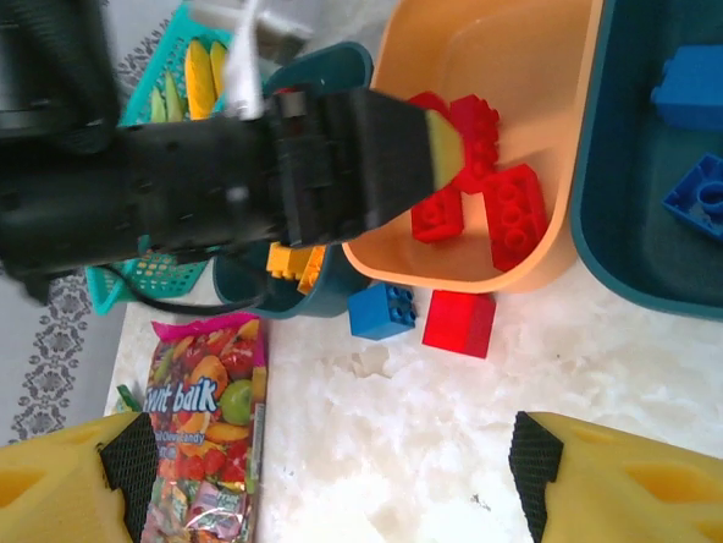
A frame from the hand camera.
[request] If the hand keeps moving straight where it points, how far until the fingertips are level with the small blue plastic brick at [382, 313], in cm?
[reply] 23.1 cm
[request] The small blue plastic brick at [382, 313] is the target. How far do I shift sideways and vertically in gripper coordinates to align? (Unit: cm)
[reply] 3.7 cm to the right / 12.0 cm down
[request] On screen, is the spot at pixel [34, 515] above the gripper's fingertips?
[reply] No
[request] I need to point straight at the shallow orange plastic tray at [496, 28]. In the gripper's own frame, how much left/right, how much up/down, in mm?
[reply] 130 mm to the right / 69 mm up
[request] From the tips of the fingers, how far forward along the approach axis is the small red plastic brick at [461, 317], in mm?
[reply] 191 mm
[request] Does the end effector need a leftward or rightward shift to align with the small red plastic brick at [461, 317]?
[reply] Right
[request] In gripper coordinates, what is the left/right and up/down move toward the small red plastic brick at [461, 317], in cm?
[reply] 8.3 cm to the right / 9.7 cm down
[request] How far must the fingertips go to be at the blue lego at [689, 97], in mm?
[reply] 262 mm
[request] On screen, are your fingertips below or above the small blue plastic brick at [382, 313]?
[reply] Below
